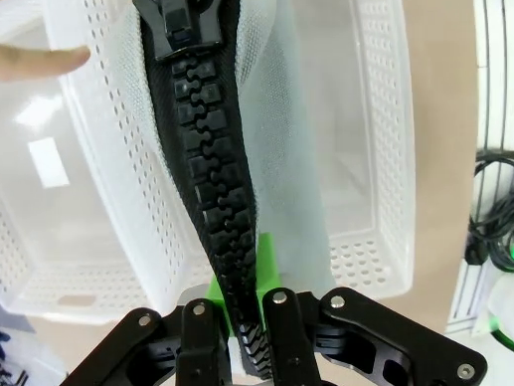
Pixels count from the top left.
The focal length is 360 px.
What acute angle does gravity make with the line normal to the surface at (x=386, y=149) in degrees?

86

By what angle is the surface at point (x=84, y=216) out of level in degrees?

0

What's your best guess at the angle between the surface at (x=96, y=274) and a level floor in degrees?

81

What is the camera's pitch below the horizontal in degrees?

61

